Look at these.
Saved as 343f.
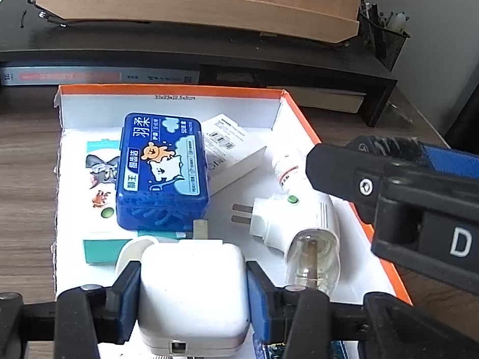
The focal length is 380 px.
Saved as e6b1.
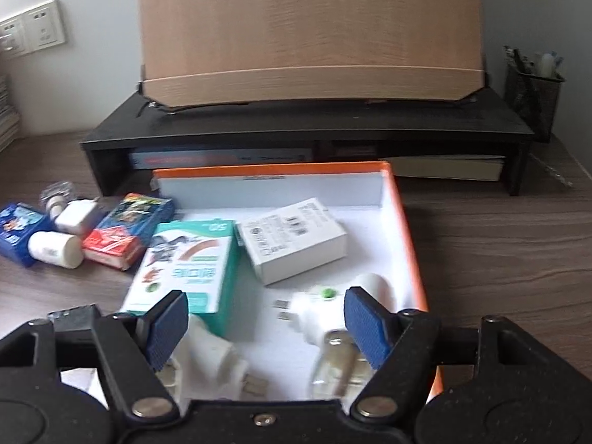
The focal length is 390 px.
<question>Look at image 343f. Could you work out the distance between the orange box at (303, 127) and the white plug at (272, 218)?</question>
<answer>About 4.9 in, straight-line.</answer>
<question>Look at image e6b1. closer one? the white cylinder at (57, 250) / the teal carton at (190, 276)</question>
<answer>The teal carton is closer to the camera.</answer>
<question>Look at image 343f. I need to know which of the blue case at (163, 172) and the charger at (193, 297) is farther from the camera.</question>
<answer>The blue case is deeper.</answer>
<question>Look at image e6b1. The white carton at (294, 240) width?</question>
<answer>3.1 in</answer>
